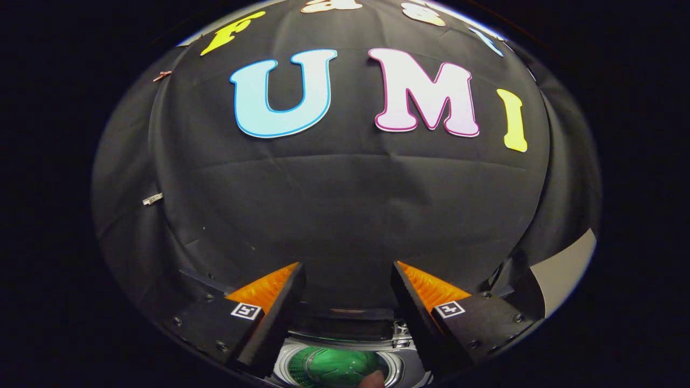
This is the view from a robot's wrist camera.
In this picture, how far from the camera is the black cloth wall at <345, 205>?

506 mm

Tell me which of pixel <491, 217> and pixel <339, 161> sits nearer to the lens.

Pixel <339, 161>

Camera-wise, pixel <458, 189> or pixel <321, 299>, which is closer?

Pixel <458, 189>

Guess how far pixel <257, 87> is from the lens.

345 mm

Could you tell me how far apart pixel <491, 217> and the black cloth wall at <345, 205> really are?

574 mm

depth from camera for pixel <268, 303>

82 mm

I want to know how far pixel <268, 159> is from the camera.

446 mm

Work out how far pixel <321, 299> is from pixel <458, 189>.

756 mm

